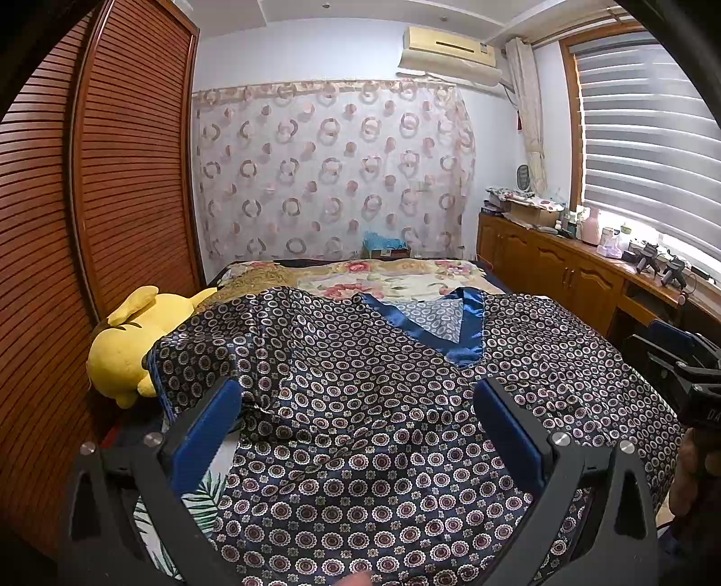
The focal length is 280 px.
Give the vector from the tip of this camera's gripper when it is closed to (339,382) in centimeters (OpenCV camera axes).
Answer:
(-2.0, 5.8, 17.3)

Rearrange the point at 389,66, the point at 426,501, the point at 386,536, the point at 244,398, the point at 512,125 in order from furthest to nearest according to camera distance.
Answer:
the point at 512,125 > the point at 389,66 > the point at 244,398 > the point at 426,501 > the point at 386,536

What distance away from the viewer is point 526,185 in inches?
75.79

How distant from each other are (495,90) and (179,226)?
101.31 inches

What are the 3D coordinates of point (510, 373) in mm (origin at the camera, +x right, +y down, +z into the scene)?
(196, 95, 309)

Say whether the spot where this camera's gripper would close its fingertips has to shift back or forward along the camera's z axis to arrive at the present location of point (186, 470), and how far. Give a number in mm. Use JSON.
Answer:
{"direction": "back", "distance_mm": 70}

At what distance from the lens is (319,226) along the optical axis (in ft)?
6.796

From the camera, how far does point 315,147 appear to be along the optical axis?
1.818 metres

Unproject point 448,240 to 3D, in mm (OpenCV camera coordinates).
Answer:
(751, -493, 2191)

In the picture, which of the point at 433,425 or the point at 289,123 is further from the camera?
the point at 289,123

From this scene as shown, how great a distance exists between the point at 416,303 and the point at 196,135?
217.7 centimetres

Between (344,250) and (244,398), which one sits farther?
(344,250)

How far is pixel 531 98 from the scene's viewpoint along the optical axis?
1.420 meters

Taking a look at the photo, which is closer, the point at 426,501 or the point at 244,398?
the point at 426,501

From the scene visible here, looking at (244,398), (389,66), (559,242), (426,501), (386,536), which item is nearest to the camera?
(386,536)

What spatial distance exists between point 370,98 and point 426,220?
1.076 m

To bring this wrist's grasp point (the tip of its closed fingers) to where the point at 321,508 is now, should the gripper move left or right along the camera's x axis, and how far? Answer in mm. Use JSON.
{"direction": "left", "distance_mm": 27}

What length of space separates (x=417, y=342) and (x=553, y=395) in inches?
7.93

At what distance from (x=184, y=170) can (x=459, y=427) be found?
135.2cm

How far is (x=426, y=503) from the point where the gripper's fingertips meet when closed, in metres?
0.144

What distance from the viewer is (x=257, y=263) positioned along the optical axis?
1442 mm

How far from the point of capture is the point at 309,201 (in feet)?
6.506

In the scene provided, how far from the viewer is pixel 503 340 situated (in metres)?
0.368

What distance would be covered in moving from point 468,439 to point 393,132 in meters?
2.134

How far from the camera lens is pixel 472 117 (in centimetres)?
179.2

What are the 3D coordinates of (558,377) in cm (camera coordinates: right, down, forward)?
(26.5, 10.3, 28.6)

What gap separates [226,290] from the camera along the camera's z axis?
1.480ft
